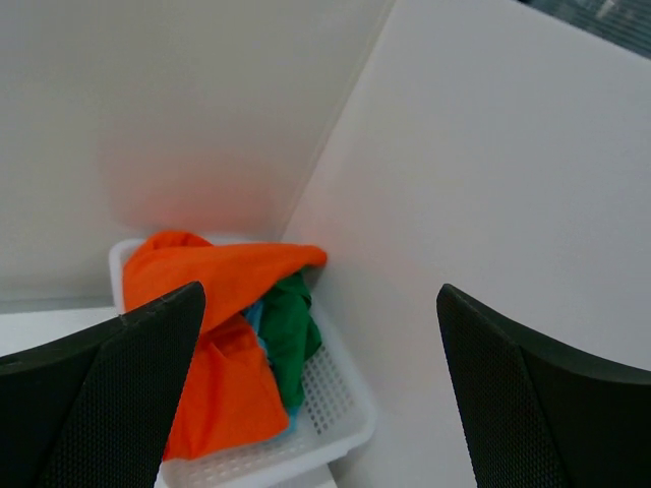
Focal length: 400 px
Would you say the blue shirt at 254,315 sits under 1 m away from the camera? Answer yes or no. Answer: Yes
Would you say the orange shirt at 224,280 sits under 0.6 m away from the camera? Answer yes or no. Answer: Yes
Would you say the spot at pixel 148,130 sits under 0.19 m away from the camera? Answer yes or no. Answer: No
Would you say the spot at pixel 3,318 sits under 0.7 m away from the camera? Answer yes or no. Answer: Yes
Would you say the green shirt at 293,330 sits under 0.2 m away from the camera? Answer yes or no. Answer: No
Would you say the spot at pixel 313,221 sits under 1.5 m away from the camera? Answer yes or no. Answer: Yes
